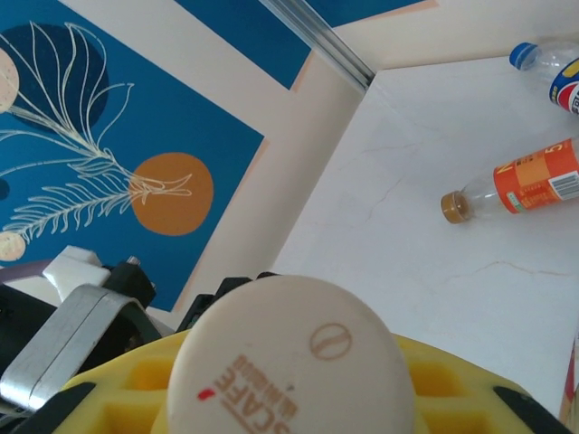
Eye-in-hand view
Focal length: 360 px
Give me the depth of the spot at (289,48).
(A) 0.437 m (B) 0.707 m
(B)
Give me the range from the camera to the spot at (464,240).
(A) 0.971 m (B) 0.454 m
(B)
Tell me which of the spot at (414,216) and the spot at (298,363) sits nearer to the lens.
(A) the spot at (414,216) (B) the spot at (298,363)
(B)
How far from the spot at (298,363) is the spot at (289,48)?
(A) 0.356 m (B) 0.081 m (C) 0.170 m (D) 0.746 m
(D)
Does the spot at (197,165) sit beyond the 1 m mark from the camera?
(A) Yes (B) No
(B)
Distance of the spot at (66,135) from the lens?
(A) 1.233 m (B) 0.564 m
(B)
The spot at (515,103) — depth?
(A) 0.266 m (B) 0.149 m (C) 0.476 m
(C)
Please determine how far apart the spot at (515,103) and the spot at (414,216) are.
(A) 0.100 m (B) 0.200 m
(B)
